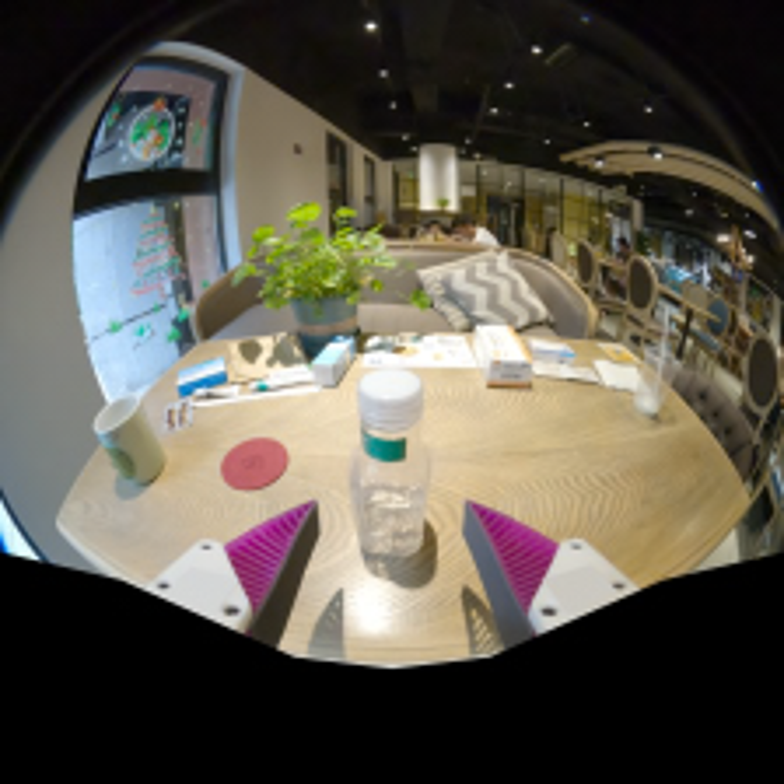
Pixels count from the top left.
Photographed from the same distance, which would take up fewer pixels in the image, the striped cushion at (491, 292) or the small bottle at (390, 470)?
The small bottle
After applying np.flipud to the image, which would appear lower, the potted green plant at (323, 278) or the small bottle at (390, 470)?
The potted green plant
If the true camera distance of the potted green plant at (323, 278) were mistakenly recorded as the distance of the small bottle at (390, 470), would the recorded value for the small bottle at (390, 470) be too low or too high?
Too high
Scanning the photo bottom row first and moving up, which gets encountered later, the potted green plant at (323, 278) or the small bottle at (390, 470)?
The potted green plant
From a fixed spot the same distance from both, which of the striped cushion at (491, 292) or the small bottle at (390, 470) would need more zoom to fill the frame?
The small bottle
